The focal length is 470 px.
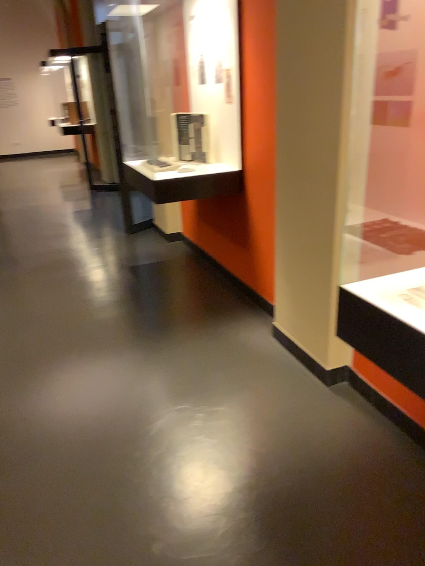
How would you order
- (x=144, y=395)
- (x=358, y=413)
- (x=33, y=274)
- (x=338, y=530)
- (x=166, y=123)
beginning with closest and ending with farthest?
(x=338, y=530) → (x=358, y=413) → (x=144, y=395) → (x=166, y=123) → (x=33, y=274)

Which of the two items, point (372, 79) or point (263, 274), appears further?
point (263, 274)

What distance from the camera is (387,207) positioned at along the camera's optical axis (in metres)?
1.80

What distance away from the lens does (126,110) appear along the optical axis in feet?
15.2

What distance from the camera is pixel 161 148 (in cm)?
364

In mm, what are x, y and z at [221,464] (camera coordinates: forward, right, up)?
(1854, 39, -743)

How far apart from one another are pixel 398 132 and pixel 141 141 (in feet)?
11.1

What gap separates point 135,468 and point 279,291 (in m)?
1.12

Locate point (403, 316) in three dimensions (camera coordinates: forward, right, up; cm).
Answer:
(103, 42, -9)

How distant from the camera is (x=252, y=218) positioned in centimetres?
290

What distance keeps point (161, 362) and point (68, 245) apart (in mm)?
2497

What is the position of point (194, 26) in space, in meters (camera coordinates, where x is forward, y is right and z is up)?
(3.12, -0.11, 1.67)

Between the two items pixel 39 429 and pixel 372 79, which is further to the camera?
pixel 39 429

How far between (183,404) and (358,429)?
797 mm

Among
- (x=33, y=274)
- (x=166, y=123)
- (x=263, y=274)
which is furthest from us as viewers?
(x=33, y=274)

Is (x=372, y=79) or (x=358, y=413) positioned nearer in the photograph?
(x=372, y=79)

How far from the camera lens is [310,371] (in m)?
2.41

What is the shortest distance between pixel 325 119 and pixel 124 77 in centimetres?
325

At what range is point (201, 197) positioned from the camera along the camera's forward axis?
10.1ft

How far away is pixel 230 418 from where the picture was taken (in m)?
2.13

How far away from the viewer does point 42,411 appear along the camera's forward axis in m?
2.23

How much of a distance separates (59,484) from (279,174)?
163cm

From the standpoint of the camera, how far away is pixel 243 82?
275 cm
